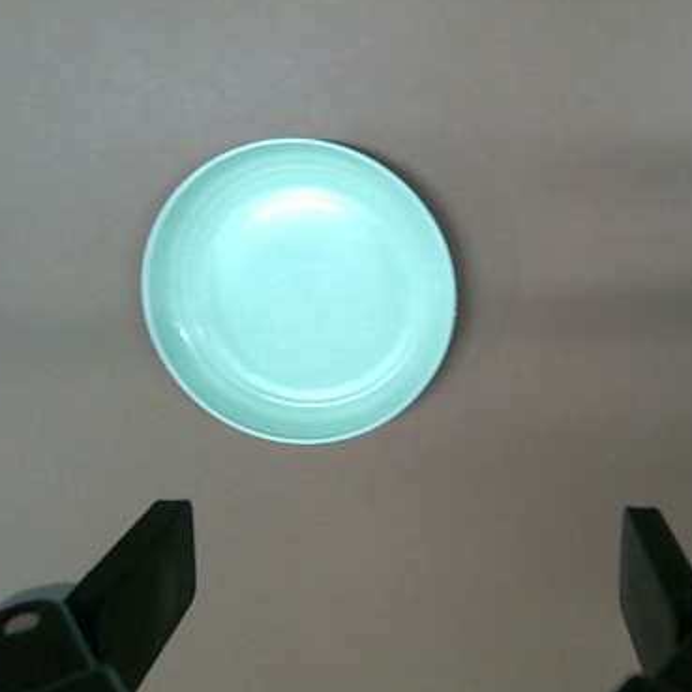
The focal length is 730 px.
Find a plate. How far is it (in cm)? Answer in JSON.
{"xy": [300, 291], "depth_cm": 48.3}
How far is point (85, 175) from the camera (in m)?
0.475
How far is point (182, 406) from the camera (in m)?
0.504
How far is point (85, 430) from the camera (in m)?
0.509
